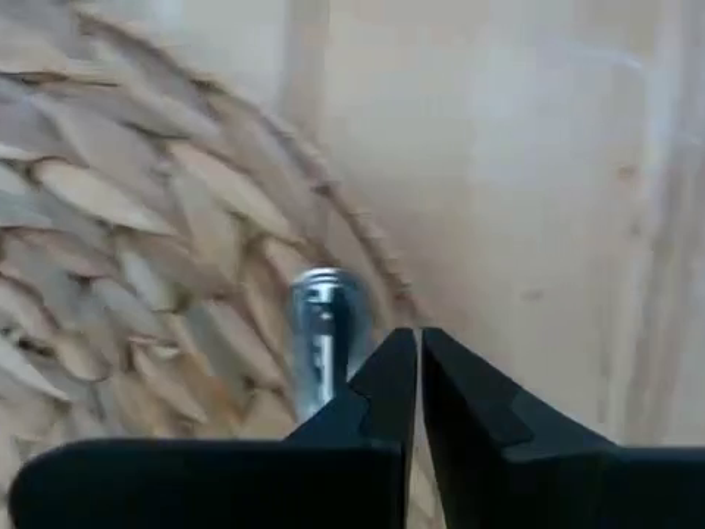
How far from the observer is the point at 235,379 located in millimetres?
155

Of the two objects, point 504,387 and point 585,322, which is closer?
point 504,387

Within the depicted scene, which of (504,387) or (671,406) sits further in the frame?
(671,406)

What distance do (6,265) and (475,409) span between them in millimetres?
170

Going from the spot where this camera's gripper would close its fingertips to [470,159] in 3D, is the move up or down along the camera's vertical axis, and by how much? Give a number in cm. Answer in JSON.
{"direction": "up", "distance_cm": 5.3}

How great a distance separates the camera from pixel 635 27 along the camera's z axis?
138mm

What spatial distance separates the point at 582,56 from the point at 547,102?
1.7 centimetres

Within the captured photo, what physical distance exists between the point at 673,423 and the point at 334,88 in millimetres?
154

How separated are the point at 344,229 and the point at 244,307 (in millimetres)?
40

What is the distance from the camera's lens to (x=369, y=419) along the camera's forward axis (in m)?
0.06

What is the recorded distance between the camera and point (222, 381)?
156mm

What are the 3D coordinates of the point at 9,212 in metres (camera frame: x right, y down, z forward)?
(-0.114, -0.017, 0.163)

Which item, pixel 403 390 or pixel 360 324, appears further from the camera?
pixel 360 324

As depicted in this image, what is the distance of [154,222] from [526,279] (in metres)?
0.12

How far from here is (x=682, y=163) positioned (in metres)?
0.14

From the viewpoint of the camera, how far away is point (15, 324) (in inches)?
6.67

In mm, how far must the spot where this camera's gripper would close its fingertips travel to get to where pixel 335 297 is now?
39

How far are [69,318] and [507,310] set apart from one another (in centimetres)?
14.6

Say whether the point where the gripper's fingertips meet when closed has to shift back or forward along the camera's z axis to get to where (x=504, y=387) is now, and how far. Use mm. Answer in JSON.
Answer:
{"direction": "back", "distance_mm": 35}

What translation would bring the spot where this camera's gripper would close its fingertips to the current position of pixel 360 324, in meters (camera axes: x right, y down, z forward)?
(-0.013, -0.002, 0.033)

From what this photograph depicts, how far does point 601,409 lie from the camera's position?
15.0 cm

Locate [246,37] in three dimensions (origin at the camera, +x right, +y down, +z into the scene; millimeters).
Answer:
(-34, -73, 155)

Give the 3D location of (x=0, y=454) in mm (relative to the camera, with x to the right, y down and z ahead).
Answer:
(-126, 68, 174)

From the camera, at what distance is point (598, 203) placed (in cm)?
14.4

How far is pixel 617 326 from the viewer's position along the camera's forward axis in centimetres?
14.7
